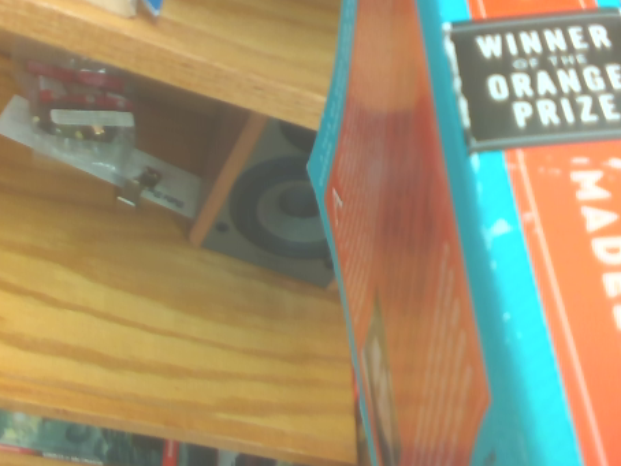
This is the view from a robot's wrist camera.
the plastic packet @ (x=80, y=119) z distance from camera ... 710 mm
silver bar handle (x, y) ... not in frame
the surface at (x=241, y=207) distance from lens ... 683 mm
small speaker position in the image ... (x=279, y=209)
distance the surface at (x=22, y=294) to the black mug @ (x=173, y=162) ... black mug not visible
